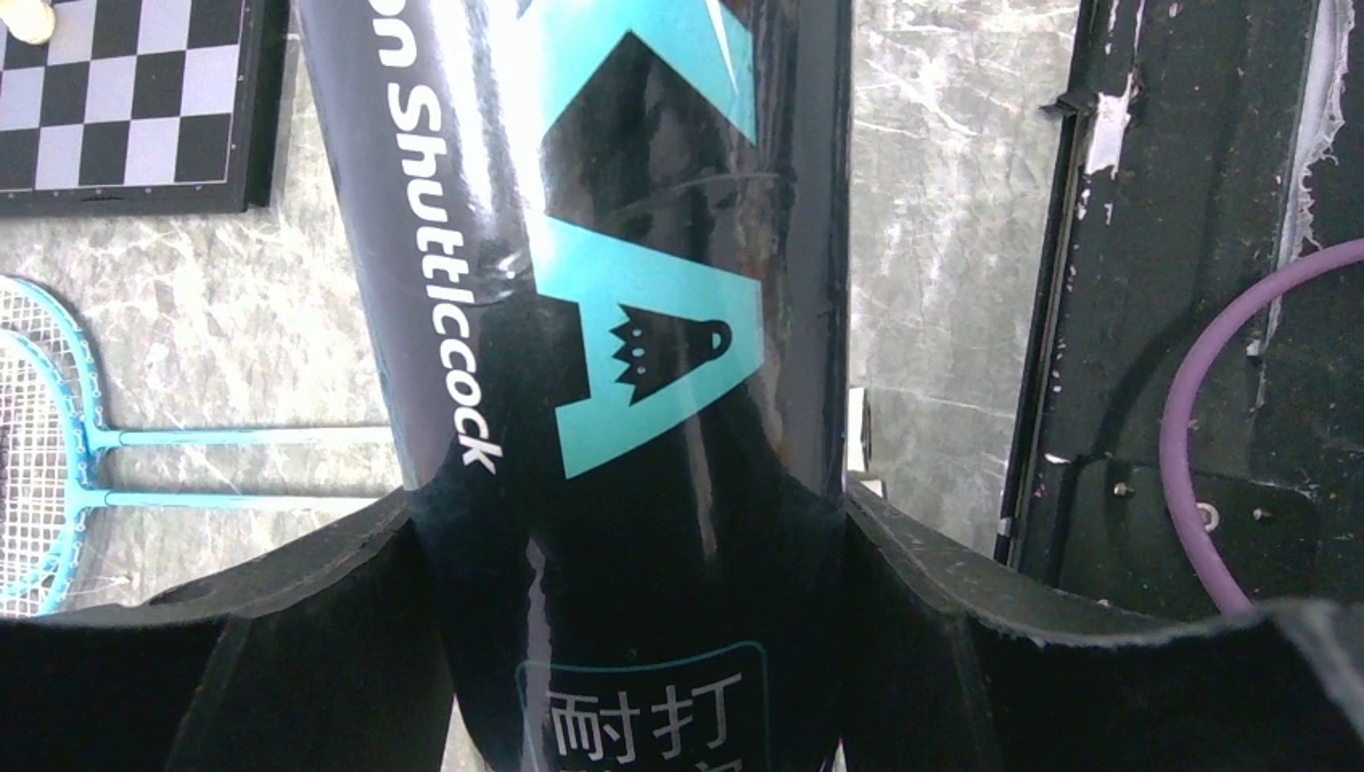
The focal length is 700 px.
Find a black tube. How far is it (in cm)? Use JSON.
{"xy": [589, 145], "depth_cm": 6.4}
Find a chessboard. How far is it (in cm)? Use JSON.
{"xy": [139, 103], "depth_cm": 36.8}
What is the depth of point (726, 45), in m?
0.063
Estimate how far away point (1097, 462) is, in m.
0.241
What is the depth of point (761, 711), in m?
0.094
